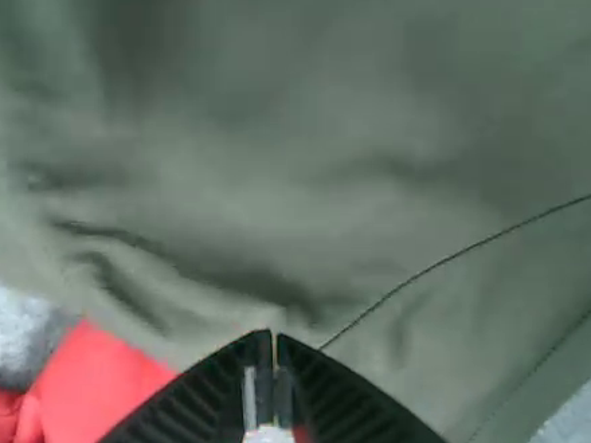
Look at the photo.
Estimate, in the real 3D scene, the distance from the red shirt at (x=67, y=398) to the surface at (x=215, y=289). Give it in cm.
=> Best guess: 5.0 cm.
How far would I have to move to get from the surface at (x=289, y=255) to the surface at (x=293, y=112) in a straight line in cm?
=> roughly 4.3 cm
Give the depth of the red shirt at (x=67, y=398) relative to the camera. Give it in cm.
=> 16.7 cm or so.
